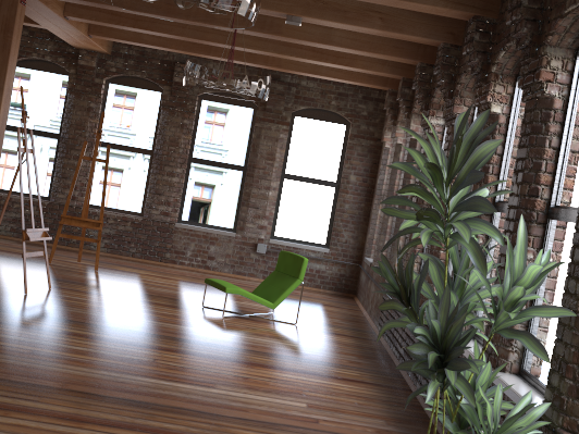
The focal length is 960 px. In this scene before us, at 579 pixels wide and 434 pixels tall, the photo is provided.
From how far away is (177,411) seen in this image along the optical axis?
6363 mm

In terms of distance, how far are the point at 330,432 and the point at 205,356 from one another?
2.17 m

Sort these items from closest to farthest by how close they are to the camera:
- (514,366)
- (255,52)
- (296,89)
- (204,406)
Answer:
(514,366) < (204,406) < (255,52) < (296,89)

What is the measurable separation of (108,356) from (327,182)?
8005 mm

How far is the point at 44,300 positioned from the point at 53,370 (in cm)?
306

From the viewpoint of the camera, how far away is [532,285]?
4.24 m

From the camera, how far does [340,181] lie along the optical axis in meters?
15.3

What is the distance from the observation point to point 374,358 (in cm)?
977

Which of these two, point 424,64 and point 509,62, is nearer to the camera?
point 509,62

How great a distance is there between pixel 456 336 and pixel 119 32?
9825mm

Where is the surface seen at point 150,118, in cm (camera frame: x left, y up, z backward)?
(218, 156, -1527)

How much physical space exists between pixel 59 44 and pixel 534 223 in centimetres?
1081

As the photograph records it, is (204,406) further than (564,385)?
Yes

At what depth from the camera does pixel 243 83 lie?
8.52 m

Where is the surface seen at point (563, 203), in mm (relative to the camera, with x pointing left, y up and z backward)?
(-1619, 77, -5651)

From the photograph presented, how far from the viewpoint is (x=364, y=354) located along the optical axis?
391 inches

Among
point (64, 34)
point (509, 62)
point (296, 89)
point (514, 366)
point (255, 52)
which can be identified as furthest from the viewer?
point (296, 89)

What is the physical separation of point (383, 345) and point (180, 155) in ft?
18.8

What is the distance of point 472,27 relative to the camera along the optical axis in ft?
24.1

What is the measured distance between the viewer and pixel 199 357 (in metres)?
8.31

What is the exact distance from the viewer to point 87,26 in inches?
515

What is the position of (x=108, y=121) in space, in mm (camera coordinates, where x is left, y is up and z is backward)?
(2847, 1508, -15258)

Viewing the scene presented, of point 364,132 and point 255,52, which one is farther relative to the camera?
point 364,132
